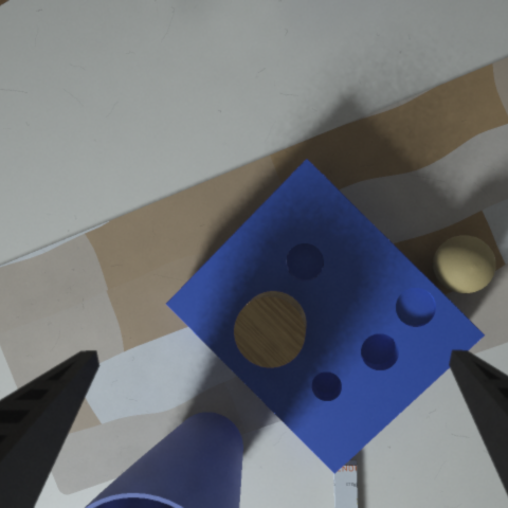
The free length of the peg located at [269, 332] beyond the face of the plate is 3 cm.
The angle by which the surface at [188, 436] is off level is 82°.
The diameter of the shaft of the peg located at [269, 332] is 5 cm.
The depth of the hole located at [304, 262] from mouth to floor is 1 cm.
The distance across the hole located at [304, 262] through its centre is 3 cm.
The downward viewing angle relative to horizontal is 81°.
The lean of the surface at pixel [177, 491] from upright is 6°.
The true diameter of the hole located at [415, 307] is 3 cm.
